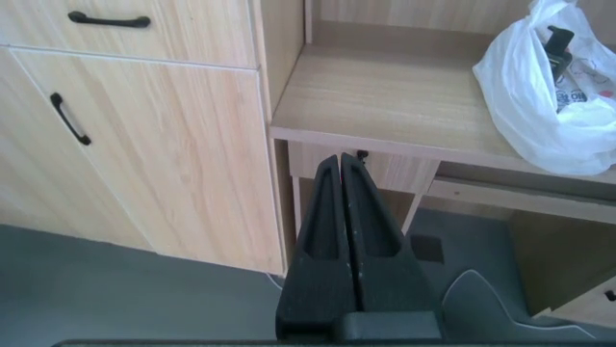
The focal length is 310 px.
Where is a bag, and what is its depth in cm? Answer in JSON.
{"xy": [554, 120], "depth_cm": 42.6}
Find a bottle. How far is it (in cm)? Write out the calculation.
Location: (559, 57)
Endpoints: (555, 80), (560, 28)
Size in pixels = sqrt((560 - 555)**2 + (80 - 28)**2) = 52 px
Physical size ~ 8.2 cm
Distance from the camera = focal length * physical size / size in pixels = 310 * 8.2 / 52 = 48.9 cm
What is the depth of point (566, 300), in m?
0.826
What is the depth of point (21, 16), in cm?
45.2
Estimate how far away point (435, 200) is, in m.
1.143
